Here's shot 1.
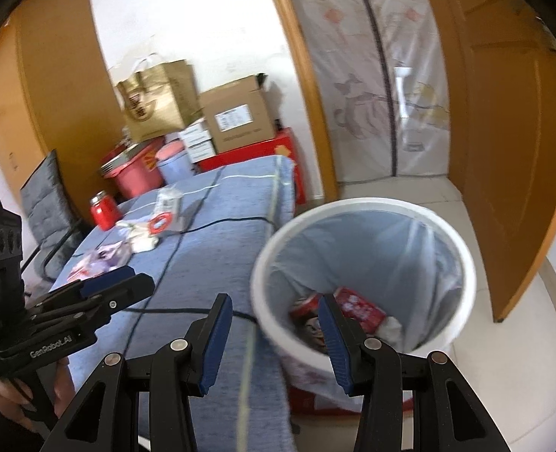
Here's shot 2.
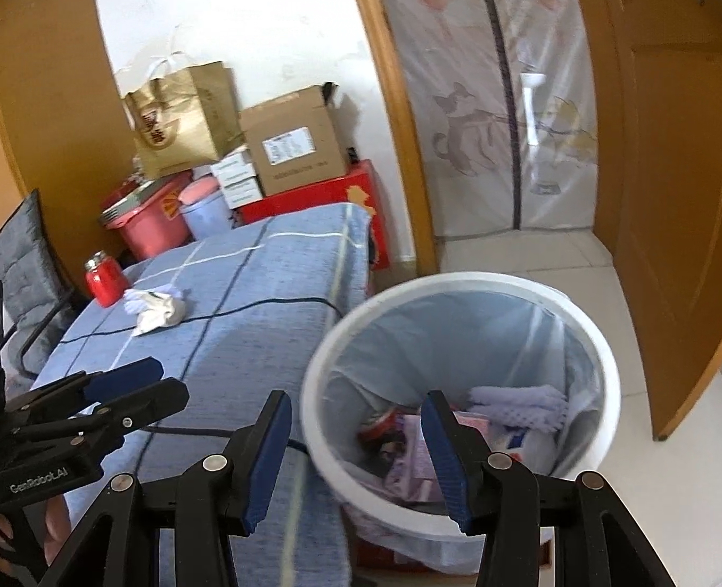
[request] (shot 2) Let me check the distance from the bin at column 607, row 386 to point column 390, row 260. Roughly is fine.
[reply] 101 cm
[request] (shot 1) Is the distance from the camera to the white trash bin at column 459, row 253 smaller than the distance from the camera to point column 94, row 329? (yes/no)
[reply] No
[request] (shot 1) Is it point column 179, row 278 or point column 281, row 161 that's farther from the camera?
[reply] Point column 281, row 161
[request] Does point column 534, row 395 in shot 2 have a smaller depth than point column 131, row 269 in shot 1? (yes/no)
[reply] No
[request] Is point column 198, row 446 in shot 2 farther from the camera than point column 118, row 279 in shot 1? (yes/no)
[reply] Yes
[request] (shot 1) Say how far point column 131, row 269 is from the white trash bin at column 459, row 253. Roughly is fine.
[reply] 34 cm
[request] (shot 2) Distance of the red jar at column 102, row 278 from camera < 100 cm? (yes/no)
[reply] Yes
